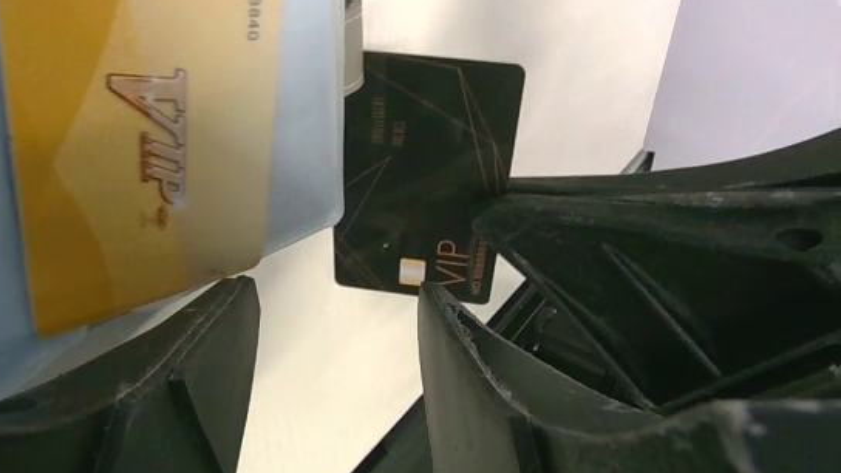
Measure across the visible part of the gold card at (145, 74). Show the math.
Real size ≈ 5.3 cm
Opposite edges: (4, 90), (276, 60)
Size in the image = √((276 - 4)² + (90 - 60)²) = 274 px
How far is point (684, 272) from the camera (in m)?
0.166
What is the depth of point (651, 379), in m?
0.183
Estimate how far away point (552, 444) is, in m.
0.048
